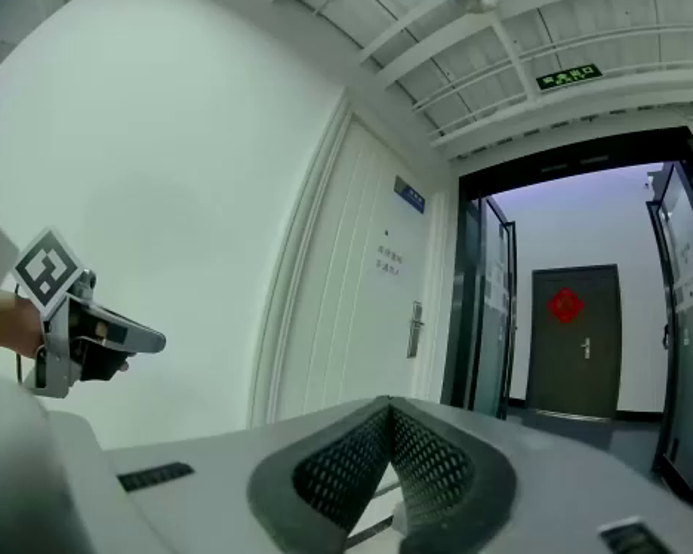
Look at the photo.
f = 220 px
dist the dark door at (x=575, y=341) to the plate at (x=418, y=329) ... 3.00 m
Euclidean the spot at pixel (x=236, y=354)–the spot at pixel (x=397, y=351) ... 0.81 m
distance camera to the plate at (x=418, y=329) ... 1.26 m
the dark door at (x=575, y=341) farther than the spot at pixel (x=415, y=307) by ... 0.83 m
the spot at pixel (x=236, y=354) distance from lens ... 0.67 m
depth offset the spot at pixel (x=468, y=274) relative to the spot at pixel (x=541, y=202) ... -1.62 m
